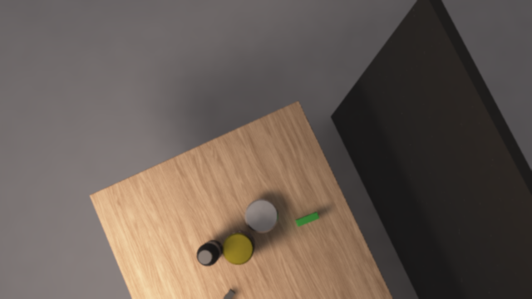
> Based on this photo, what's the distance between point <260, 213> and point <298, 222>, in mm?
98
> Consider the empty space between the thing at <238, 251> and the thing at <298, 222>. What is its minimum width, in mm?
116
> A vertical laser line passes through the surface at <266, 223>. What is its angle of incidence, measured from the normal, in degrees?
0
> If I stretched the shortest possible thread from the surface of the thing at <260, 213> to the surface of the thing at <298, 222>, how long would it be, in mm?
44
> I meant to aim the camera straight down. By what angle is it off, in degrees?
7
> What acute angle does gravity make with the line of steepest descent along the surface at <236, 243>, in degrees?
90
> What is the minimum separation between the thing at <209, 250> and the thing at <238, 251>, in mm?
9
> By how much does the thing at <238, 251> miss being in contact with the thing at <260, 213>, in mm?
12
